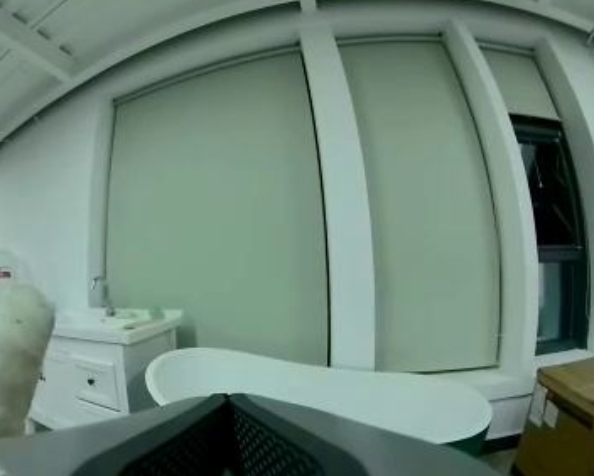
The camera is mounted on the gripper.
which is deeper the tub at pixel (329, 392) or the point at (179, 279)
the point at (179, 279)

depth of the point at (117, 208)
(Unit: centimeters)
152.4 cm

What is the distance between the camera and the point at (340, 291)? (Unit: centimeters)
122.5 cm

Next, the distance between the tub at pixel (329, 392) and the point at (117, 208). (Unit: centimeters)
176.3 cm

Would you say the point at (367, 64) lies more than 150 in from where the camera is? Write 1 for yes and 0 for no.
0

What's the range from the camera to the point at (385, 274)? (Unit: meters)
1.349 m

